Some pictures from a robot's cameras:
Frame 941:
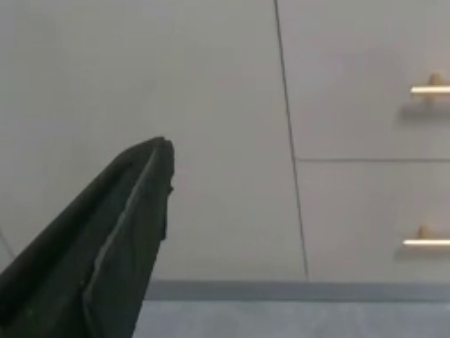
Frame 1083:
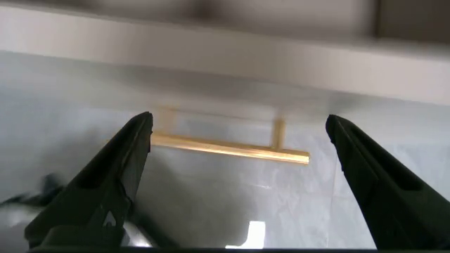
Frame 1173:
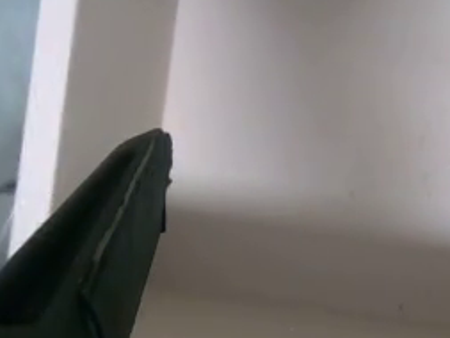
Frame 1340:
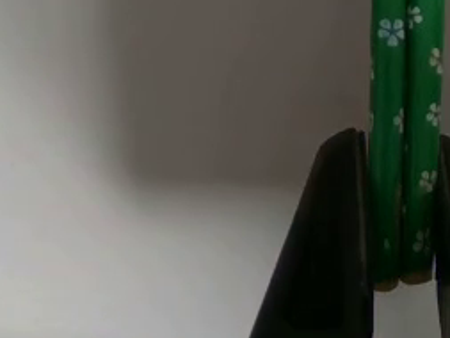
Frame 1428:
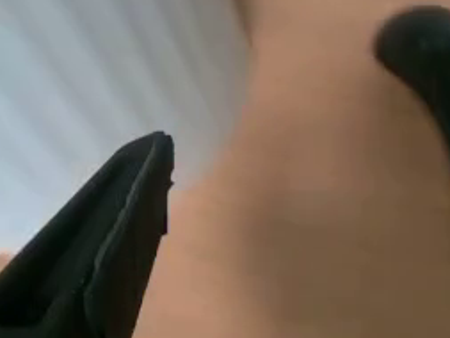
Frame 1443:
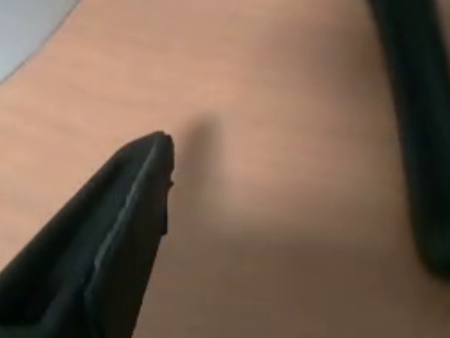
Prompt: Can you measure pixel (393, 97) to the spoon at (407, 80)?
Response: 0.006 m

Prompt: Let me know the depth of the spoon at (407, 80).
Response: 0.157 m

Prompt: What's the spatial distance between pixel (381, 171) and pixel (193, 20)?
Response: 0.084 m

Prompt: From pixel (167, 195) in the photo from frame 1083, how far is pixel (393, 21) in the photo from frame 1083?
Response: 0.310 m

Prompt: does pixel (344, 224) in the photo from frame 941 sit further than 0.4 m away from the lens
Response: yes

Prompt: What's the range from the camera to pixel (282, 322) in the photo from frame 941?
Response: 0.845 m

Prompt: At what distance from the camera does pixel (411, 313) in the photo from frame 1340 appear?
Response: 0.130 m

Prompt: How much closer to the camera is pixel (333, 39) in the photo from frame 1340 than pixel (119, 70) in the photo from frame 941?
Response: 0.516 m

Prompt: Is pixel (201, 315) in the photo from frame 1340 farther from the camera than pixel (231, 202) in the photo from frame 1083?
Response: no

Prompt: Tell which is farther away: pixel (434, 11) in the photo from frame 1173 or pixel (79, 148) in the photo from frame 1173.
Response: pixel (434, 11) in the photo from frame 1173

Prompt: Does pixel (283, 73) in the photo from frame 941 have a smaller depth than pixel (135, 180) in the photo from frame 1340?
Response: no

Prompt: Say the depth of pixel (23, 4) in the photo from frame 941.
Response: 0.613 m

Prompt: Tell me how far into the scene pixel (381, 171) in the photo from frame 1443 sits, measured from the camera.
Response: 0.159 m

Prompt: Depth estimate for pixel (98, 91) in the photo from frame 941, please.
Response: 0.667 m

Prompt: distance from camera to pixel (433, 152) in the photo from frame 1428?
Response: 0.250 m

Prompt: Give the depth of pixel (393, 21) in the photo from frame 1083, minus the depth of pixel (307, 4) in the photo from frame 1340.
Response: 0.102 m

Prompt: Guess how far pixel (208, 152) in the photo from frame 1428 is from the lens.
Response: 0.269 m

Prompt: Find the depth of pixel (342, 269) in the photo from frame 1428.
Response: 0.231 m

